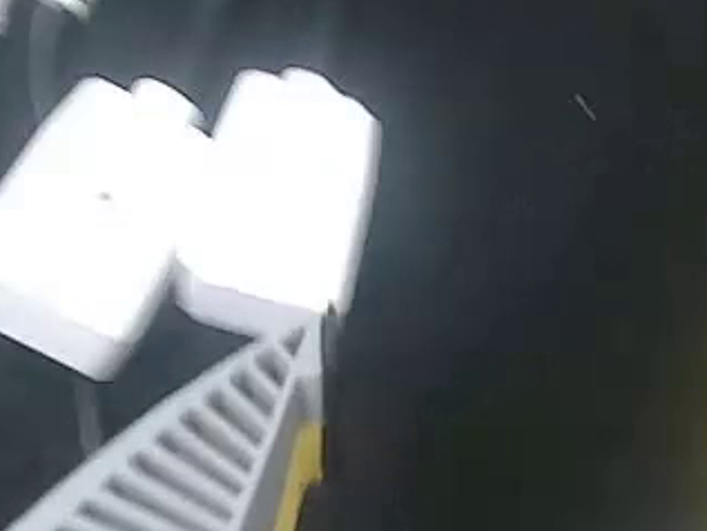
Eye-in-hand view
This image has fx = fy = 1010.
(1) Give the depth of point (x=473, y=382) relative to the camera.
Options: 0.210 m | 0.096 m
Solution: 0.210 m
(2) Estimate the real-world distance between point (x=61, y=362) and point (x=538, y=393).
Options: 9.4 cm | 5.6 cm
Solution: 9.4 cm
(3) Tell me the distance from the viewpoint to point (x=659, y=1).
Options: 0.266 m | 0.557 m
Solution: 0.266 m
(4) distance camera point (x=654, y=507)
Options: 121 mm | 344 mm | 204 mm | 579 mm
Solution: 204 mm
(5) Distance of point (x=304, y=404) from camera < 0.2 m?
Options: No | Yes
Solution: Yes
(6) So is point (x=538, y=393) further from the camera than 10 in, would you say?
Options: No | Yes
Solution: No
